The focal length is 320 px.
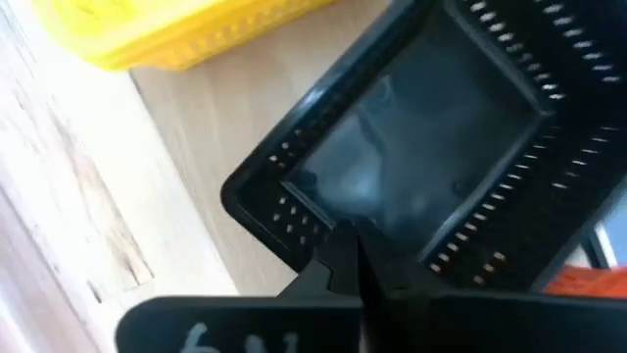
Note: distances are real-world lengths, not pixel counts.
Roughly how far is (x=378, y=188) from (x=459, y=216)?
5.1 cm

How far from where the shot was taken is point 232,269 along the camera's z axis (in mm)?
215

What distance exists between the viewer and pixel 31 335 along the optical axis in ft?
0.663

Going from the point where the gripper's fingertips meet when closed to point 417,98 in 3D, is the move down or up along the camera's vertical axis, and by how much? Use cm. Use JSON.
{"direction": "up", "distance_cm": 6.6}

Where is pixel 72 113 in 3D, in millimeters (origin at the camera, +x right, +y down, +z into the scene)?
(-154, -41, 197)

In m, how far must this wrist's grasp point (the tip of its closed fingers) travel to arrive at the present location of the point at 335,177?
0.080

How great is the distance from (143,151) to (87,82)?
0.053m

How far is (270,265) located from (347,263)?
0.156 metres

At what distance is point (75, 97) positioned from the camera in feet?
0.644

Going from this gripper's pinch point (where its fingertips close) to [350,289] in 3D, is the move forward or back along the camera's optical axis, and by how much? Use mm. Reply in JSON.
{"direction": "back", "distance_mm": 50}

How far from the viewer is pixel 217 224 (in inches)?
8.35

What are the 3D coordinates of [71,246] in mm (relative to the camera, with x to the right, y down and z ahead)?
(-159, 43, 201)

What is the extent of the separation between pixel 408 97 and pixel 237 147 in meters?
0.112

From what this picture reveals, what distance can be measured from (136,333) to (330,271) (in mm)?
40

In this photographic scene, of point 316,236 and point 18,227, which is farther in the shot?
point 18,227

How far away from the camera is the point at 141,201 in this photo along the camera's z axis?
0.673 ft

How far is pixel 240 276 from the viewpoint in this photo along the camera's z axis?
0.216 m

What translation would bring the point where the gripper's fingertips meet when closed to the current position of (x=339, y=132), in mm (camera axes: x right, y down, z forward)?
(1, -45, 78)

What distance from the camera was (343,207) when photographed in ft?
0.614

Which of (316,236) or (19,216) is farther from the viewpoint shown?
(19,216)

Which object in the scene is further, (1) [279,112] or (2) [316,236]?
(1) [279,112]

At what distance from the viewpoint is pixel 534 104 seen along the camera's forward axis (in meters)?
0.189

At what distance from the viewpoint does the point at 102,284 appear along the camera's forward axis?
20.5cm

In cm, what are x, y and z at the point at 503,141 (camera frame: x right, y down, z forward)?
(11.0, -2.2, 19.0)

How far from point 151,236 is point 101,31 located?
148mm
